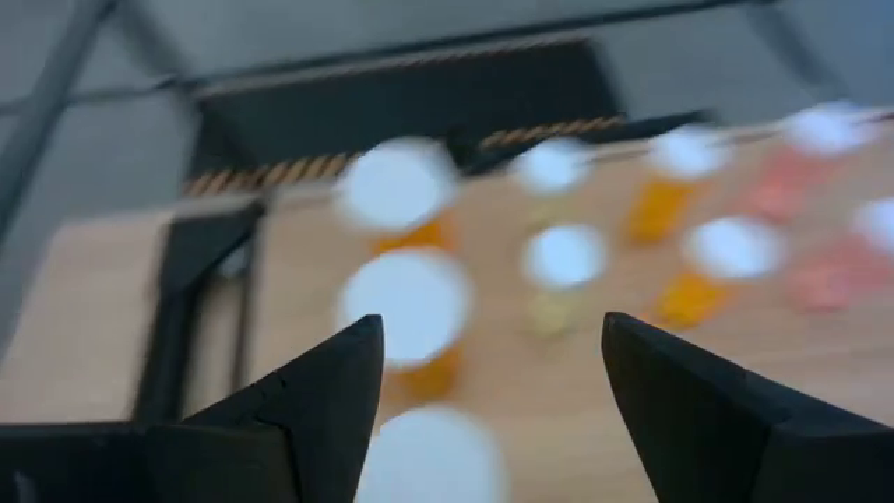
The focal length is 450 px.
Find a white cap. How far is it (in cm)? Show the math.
Location: (408, 287)
Edges: (362, 266), (454, 340)
Size in pixels = √((454 - 362)² + (340 - 266)²) = 118 px
True size ≈ 4.5 cm
Distance = focal length · true size / size in pixels = 450 · 4.5 / 118 = 17.2 cm
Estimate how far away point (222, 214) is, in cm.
30.7
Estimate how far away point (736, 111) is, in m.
1.445
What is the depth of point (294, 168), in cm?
148.8
